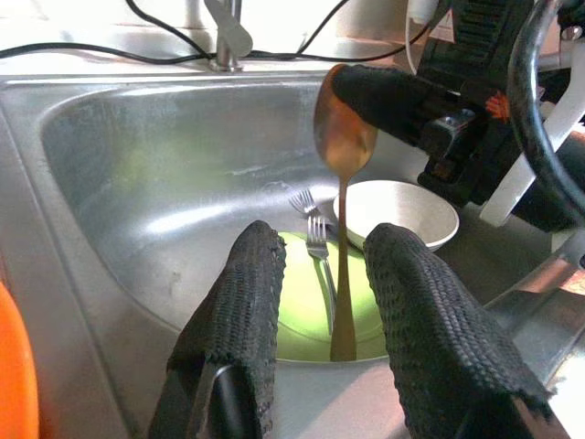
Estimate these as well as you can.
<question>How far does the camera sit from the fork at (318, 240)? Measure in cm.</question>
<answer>Approximately 46.5 cm</answer>
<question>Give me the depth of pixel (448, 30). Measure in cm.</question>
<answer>Approximately 54.1 cm</answer>
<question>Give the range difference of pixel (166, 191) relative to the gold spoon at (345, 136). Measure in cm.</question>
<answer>Approximately 21.8 cm</answer>
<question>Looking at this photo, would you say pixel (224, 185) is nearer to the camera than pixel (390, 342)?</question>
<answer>No</answer>
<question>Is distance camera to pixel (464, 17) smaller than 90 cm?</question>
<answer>Yes</answer>
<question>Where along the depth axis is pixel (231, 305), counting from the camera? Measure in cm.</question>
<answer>Approximately 6.7 cm</answer>
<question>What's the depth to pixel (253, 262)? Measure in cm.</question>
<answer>Approximately 8.1 cm</answer>
